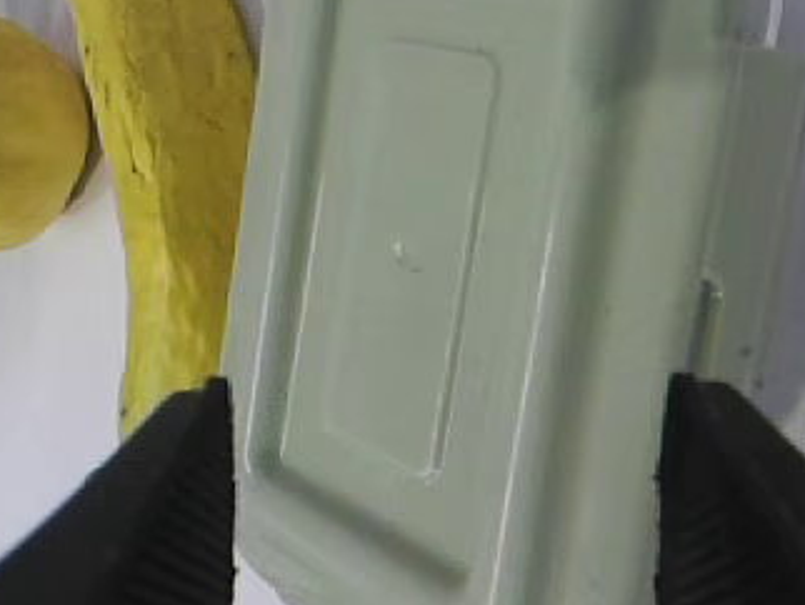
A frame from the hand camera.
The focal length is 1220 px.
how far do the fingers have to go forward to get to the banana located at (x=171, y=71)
about 204 millimeters
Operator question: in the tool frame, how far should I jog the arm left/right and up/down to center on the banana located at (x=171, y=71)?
65 millimeters left; 26 millimeters down
